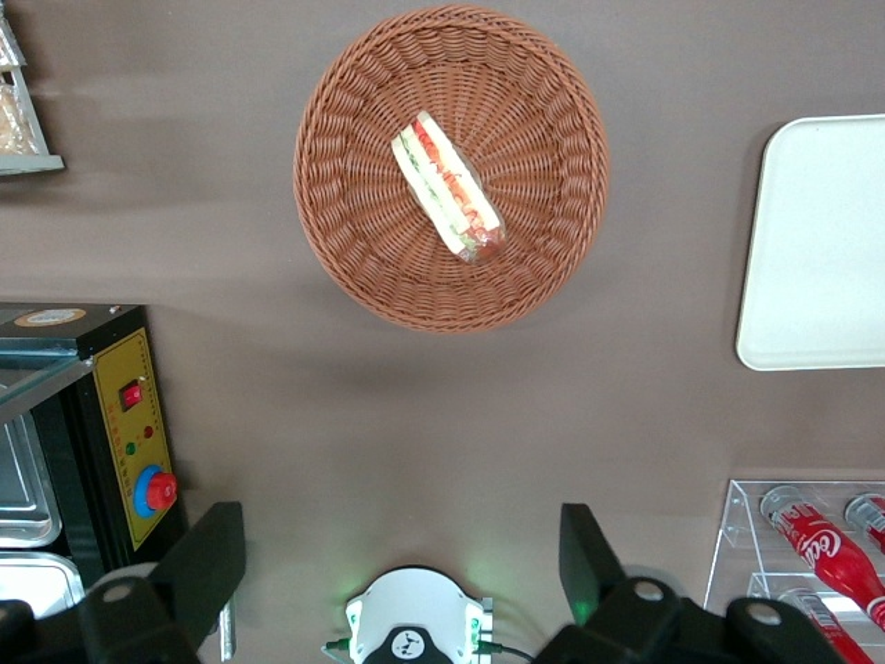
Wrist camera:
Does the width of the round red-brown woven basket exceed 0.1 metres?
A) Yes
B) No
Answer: A
